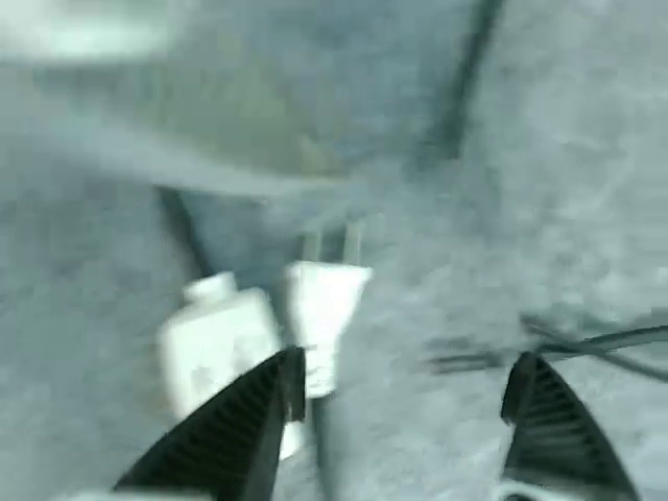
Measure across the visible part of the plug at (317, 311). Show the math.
Actual size ≈ 2.1 cm
Edge pixels: (288, 311), (354, 311)
Apparent size = 354 - 288 = 66 px
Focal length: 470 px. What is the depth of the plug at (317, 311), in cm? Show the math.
Distance from the camera = focal length × actual size / apparent size = 470 × 2.1 / 66 = 15.0 cm
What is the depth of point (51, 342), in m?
0.139
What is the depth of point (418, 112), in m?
0.135
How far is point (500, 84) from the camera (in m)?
0.136
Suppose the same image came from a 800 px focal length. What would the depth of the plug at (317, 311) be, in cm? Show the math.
Distance from the camera = focal length × actual size / apparent size = 800 × 2.1 / 66 = 25.5 cm
